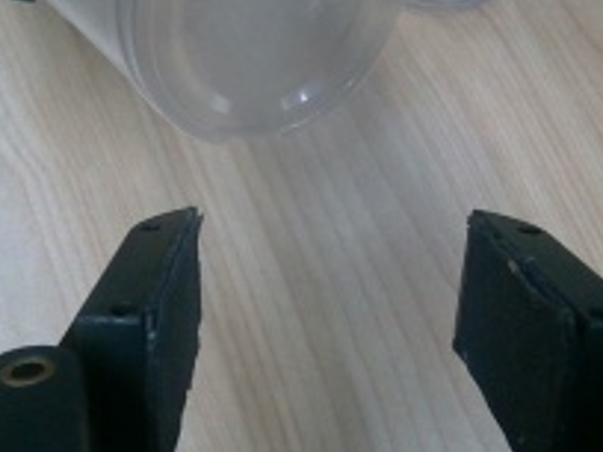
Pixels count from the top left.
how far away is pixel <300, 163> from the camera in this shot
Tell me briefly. The depth is 211 millimeters.
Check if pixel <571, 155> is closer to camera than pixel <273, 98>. No
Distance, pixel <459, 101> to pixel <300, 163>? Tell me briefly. Close to 61 millimeters.
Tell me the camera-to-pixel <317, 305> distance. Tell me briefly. 201 millimeters.
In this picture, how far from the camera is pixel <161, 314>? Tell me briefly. Close to 75 millimeters.
